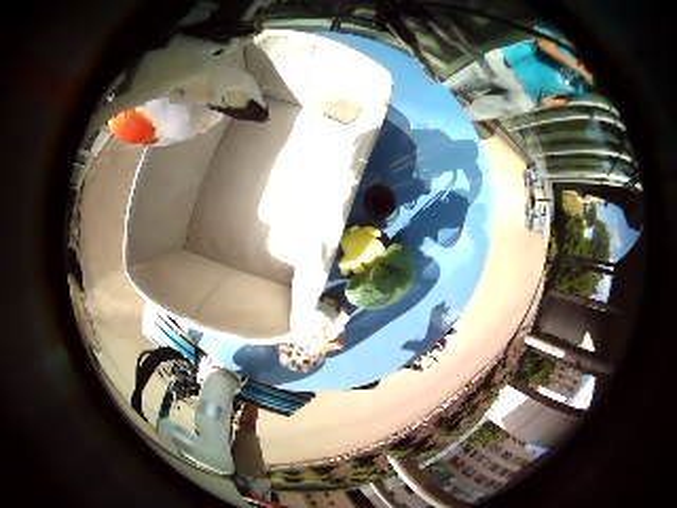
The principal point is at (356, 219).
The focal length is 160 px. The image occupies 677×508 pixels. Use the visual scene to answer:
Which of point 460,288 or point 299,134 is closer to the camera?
point 299,134

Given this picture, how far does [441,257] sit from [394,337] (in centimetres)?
25.5

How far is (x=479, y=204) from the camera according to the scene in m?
0.45

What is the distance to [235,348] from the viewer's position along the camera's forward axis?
24.6 cm

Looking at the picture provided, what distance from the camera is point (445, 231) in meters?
0.40

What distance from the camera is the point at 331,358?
1.071 feet

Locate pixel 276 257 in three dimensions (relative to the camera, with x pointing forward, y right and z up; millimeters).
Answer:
(251, -131, -39)

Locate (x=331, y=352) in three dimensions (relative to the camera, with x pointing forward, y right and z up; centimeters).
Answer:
(32.4, -5.4, -28.3)

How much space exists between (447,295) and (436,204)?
286 mm

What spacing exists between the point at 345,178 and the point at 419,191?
260 mm

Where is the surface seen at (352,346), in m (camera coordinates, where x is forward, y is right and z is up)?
(0.341, -0.004, -0.275)

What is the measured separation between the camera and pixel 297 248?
0.26 meters

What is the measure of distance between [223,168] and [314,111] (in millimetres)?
188

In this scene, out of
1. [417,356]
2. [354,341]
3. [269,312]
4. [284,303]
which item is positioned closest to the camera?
[269,312]

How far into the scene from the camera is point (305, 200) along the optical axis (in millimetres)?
256

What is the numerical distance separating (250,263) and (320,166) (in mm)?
204

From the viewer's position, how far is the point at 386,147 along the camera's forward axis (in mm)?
313

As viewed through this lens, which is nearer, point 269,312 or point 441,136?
point 269,312

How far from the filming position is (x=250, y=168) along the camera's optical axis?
0.22 metres

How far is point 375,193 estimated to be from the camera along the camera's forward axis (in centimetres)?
31.1

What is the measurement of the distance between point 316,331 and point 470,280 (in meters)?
0.54

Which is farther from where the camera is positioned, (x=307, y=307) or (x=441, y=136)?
(x=441, y=136)

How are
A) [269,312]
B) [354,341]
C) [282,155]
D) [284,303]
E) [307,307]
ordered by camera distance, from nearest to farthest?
[307,307], [269,312], [284,303], [282,155], [354,341]
